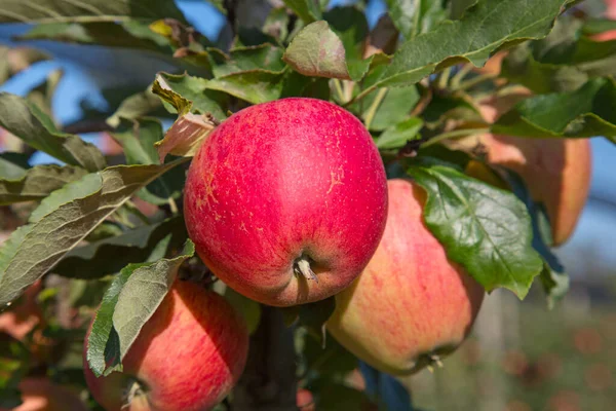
How wide is the ripe red apple seen at (286, 200), so I know how far to open the claw?
Answer:
Around 7.6cm, I'd say.
Does the green leaf seen at (540, 243) or the ripe red apple seen at (286, 200) sit farther from the camera?
Answer:
The green leaf sits farther back.
Depth reading at the curled dry leaf seen at (186, 136)?
Answer:
Approximately 36.8cm.
